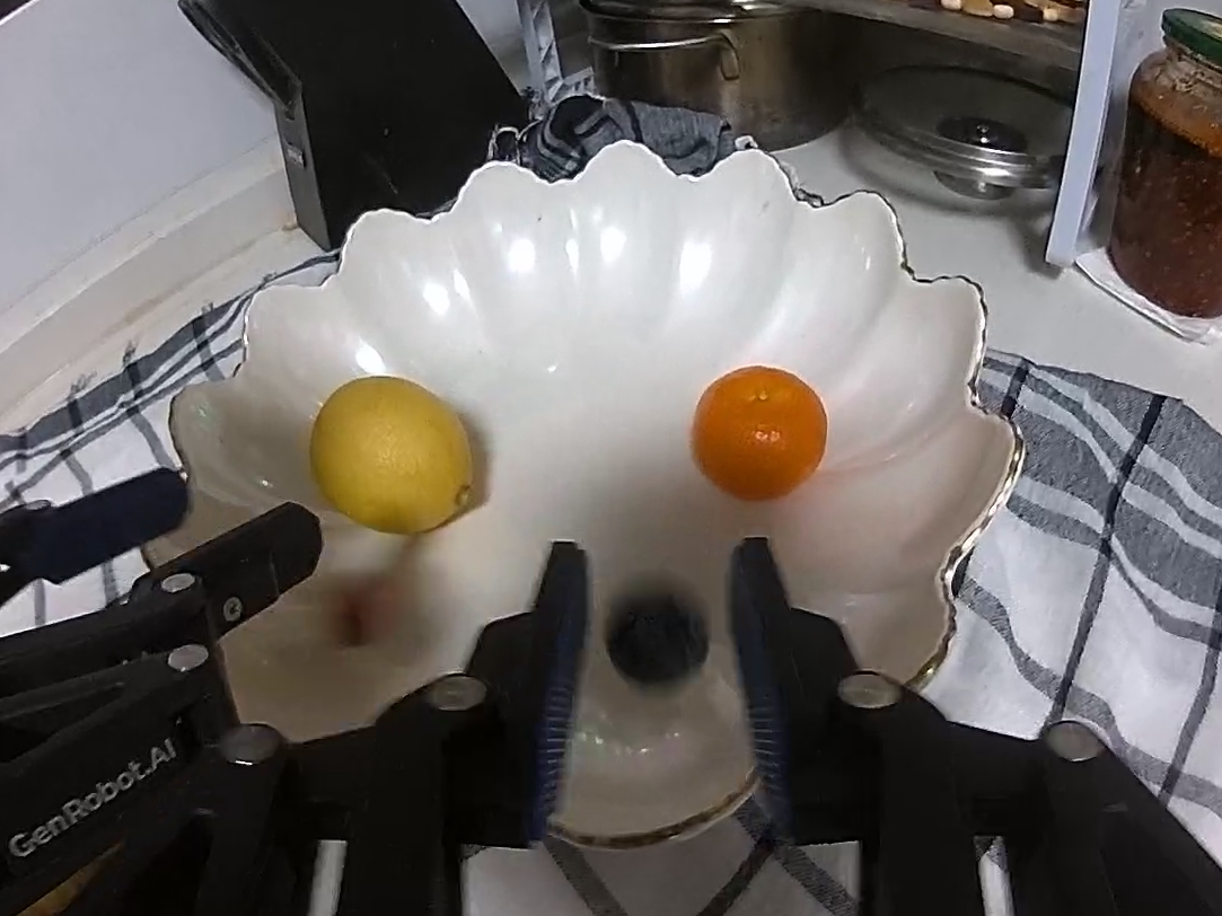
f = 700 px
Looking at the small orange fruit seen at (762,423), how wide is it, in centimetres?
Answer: 4.6 cm
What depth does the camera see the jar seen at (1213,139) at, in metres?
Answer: 0.225 m
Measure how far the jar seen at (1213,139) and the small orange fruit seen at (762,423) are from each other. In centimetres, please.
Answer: 24.9 cm
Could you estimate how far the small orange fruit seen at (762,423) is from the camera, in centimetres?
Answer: 22.2 cm
